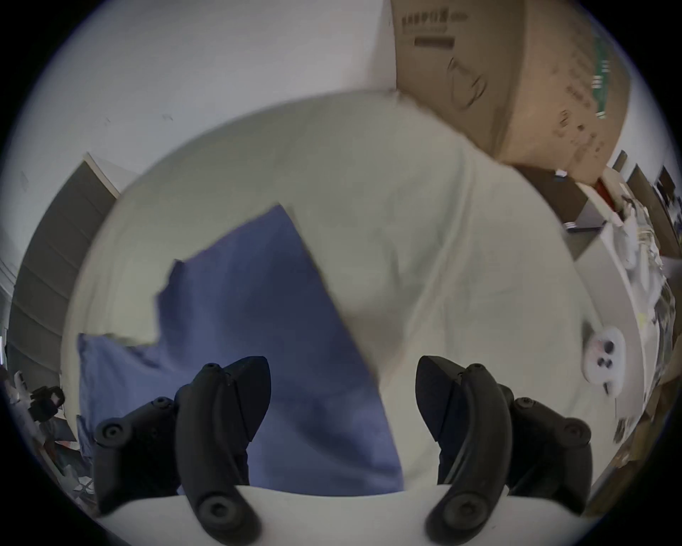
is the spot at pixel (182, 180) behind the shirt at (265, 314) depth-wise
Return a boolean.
true

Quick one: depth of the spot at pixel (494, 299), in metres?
around 0.145 metres

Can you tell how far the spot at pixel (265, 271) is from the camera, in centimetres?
around 18.3 centimetres

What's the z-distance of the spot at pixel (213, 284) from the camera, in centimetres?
around 18.1 centimetres

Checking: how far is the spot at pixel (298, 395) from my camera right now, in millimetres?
around 126 millimetres

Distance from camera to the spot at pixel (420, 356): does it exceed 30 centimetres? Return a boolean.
false

